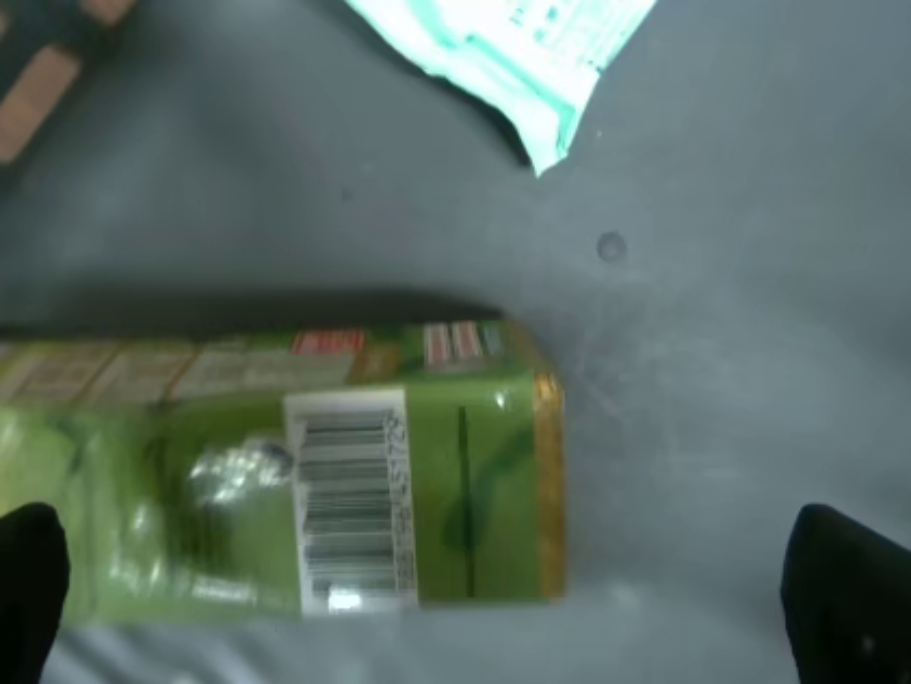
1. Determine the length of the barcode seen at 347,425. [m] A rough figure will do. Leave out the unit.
0.04
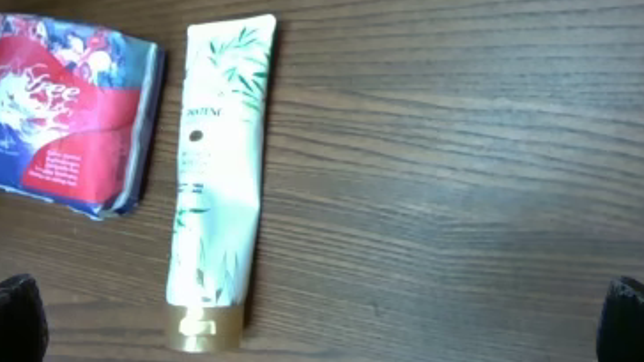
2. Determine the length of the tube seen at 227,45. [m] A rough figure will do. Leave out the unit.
0.21
